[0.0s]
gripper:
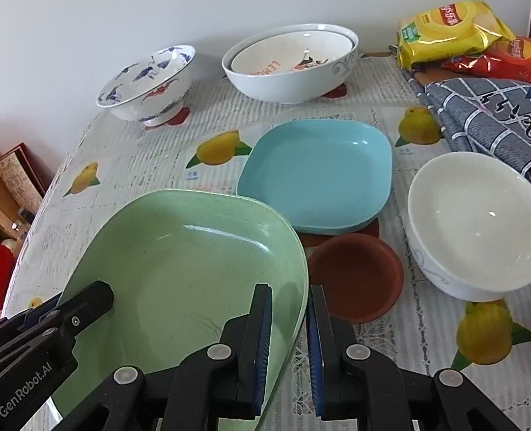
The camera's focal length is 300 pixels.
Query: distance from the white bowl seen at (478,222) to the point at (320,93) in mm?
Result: Close to 248 mm.
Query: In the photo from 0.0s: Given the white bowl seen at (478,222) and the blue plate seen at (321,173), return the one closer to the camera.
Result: Going with the white bowl.
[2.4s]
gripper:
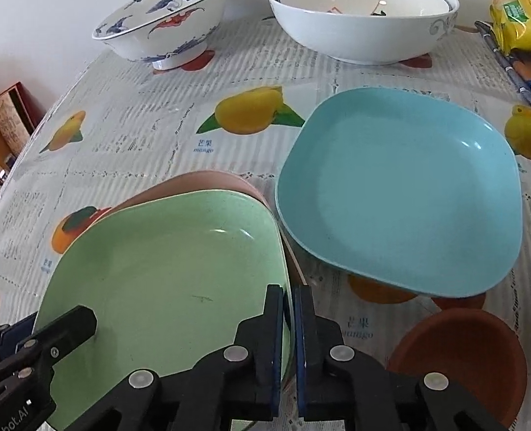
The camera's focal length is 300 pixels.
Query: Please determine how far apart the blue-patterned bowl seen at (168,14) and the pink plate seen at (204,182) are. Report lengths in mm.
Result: Around 186 mm, point to point.
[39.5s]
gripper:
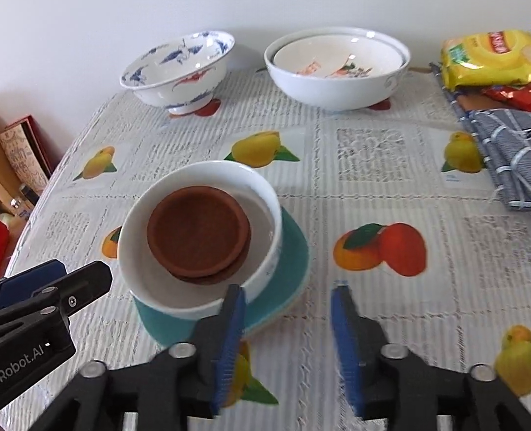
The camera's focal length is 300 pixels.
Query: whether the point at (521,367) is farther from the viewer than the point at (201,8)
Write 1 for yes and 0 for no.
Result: 0
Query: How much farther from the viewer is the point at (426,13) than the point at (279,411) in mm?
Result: 186 mm, approximately.
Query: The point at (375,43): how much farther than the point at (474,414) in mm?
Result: 335 mm more distance.
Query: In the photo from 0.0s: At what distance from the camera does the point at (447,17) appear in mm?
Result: I'd estimate 313 mm.
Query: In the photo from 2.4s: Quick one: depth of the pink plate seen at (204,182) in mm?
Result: Depth: 179 mm.
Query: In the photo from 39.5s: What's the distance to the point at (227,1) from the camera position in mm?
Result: Roughly 408 mm.
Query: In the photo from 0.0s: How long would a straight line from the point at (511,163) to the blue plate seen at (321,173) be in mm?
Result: Best guess: 187 mm.
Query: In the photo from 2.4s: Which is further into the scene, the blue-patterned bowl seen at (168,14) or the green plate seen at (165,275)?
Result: The blue-patterned bowl, by depth.
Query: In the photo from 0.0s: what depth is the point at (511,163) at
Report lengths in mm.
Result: About 189 mm.
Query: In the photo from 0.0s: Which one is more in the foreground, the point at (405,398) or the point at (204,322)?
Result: I'd say the point at (405,398).
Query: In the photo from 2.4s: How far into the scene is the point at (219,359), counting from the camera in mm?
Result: 74 mm.
